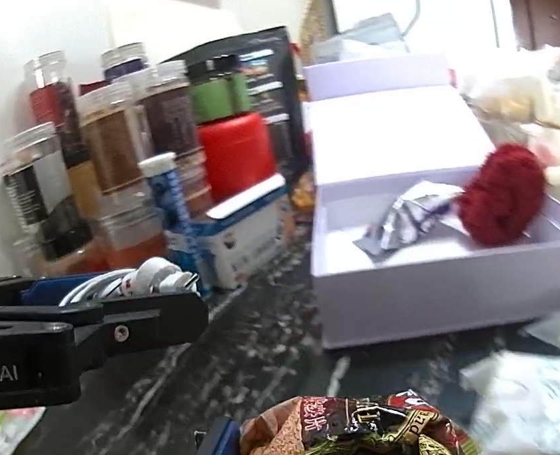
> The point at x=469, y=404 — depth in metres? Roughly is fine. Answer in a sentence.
It's 0.20 m away.
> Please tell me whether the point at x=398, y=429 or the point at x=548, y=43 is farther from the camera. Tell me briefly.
The point at x=548, y=43.
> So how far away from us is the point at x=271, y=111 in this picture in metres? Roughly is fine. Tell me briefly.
Maybe 0.57 m.
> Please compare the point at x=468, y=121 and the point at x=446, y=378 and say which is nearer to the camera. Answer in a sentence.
The closer one is the point at x=446, y=378.
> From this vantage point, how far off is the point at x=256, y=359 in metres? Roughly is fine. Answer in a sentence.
That's 0.29 m.
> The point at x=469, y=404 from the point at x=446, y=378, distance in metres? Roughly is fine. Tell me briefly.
~0.03 m
